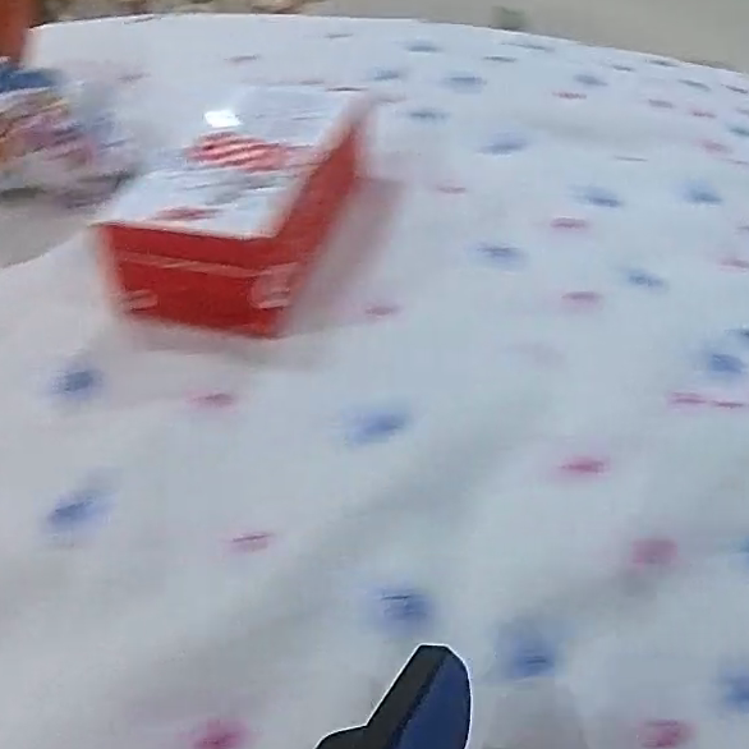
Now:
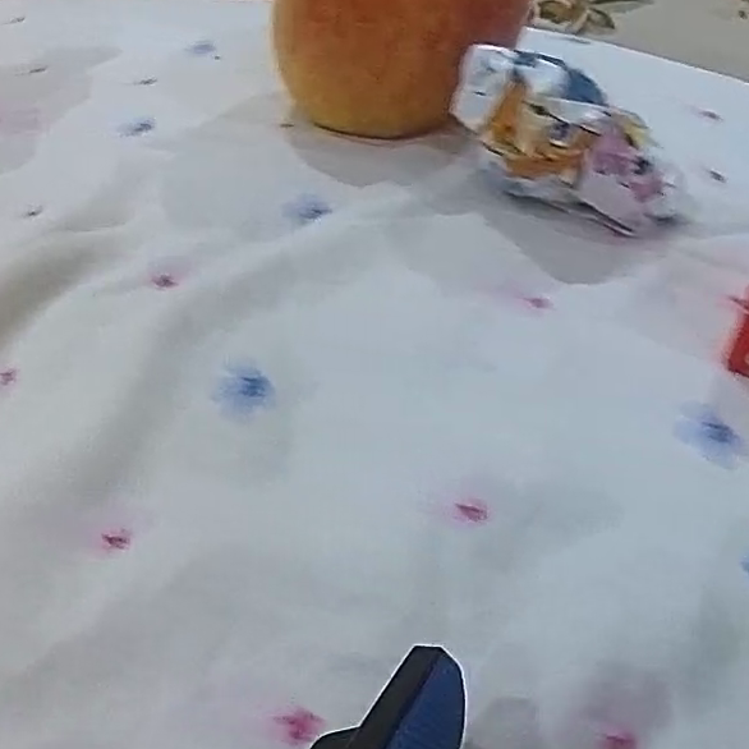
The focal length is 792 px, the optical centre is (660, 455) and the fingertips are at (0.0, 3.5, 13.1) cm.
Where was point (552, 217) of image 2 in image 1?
[26, 204]
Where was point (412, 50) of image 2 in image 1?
out of view
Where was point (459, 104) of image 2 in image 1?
out of view
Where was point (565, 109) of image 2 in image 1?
out of view
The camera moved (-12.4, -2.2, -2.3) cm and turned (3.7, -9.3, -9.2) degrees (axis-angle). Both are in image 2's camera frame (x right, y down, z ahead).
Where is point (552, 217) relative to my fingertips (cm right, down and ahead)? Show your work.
Same point in image 1: (26, 204)
Lens distortion: too large to triangulate
Depth by eye ≈ 23.7 cm
Right of the camera ≈ -3.4 cm
Down from the camera ≈ -7.4 cm
From the fingertips = (right, down, depth) − fingertips = (-3.4, -7.4, 23.7) − (0.0, 3.5, 13.1) = (-3.4, -10.9, 10.6) cm
If I closed now, would that point be between the fingertips? no
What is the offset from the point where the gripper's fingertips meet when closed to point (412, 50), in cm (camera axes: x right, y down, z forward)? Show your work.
Same point in image 1: out of view, so can't triangulate
Depth by eye ≈ 21.2 cm
Right of the camera ≈ -7.7 cm
Down from the camera ≈ -12.5 cm
From the fingertips = (right, down, depth) − fingertips = (-7.7, -12.5, 21.2) − (0.0, 3.5, 13.1) = (-7.7, -16.0, 8.1) cm
If I closed now, would that point be between the fingertips? no
